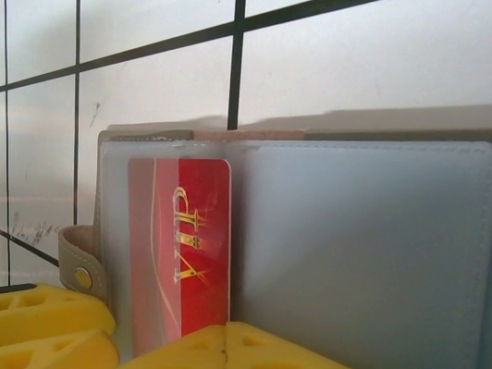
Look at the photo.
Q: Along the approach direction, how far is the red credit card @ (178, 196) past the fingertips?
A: 1.0 inches.
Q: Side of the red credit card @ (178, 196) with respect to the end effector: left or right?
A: Left.
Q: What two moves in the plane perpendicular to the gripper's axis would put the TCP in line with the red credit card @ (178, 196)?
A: 0.5 inches left; 1.2 inches up.
